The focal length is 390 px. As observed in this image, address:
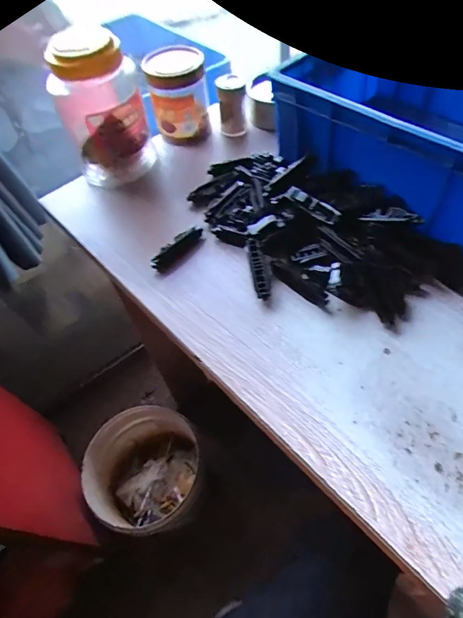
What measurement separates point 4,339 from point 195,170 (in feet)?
2.534

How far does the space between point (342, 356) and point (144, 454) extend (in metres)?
0.803

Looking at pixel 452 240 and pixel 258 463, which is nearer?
pixel 452 240

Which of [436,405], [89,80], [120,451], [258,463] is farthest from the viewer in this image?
[258,463]

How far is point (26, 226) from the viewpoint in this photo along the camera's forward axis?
2.239 feet

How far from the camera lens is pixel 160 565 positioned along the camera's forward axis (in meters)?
0.948

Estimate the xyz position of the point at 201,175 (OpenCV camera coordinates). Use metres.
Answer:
(-0.048, -0.216, 0.640)

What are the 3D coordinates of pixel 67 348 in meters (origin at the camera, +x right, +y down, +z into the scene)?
(-0.510, 0.123, 1.224)

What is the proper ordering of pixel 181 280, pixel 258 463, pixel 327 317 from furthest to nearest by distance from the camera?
pixel 258 463, pixel 181 280, pixel 327 317

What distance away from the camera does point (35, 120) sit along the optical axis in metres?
1.009

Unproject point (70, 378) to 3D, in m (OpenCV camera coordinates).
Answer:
(-0.496, 0.214, 1.203)

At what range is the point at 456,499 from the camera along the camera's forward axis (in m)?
0.304

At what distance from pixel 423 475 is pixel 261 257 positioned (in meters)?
0.267

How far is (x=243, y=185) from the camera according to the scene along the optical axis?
532 mm

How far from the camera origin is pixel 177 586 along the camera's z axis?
96.0 centimetres

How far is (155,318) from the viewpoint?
17.56 inches

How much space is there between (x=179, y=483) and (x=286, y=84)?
0.889 metres

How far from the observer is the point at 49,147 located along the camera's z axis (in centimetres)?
108.0

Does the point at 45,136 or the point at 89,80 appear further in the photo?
the point at 45,136

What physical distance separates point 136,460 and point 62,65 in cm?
87.6

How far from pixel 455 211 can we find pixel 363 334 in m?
0.161

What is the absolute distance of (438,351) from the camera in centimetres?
37.9
